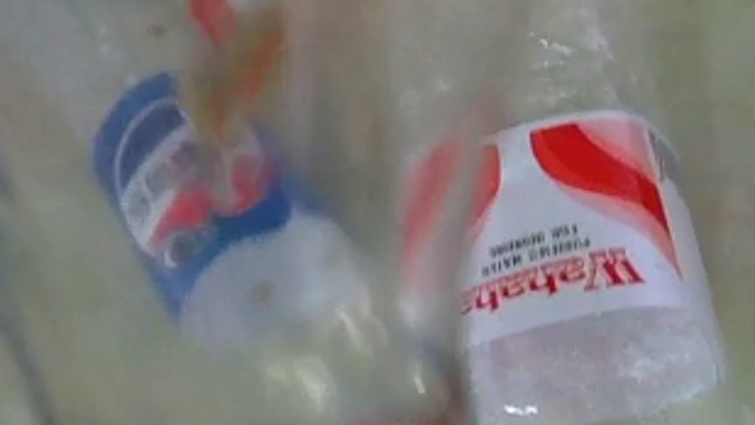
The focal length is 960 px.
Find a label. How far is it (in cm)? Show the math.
Pixel: (580, 233)
Opposite edges: (473, 239), (682, 200)
Apparent size = √((682 - 473)² + (239 - 200)²) = 213 px
Actual size ≈ 4.5 cm
Distance from the camera = focal length · actual size / apparent size = 960 · 4.5 / 213 = 20.3 cm
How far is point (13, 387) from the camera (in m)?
0.344
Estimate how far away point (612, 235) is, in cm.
19.1
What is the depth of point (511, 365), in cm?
19.0
